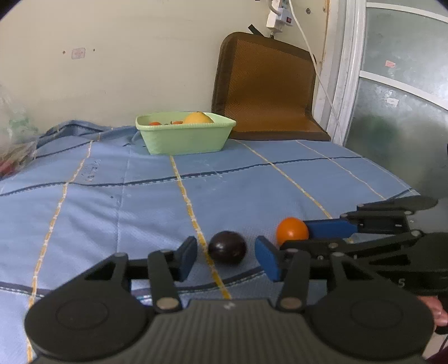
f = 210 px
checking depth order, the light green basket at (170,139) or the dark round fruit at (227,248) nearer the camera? The dark round fruit is closer to the camera.
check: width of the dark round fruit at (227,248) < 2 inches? Yes.
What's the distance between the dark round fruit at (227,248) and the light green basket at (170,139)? Approximately 8.8 inches.
